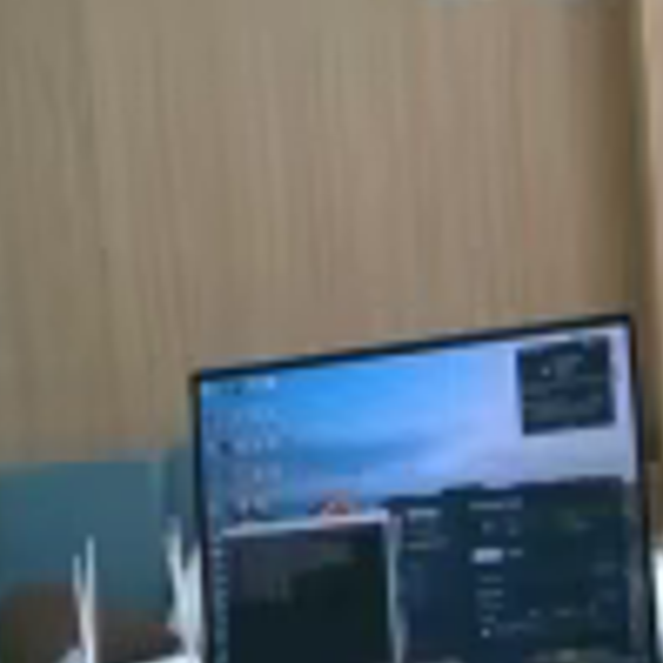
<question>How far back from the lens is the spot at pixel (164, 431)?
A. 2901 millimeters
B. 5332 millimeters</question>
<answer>A</answer>
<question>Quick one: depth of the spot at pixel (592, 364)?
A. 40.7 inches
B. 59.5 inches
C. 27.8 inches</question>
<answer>A</answer>
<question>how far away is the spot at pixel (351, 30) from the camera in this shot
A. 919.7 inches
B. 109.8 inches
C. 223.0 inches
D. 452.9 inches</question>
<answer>B</answer>
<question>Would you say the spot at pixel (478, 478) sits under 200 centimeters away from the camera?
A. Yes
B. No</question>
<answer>A</answer>
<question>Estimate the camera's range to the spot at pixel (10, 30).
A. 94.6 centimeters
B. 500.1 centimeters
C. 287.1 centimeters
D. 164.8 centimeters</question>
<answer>C</answer>
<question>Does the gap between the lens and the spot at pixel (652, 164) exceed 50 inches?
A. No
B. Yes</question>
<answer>B</answer>
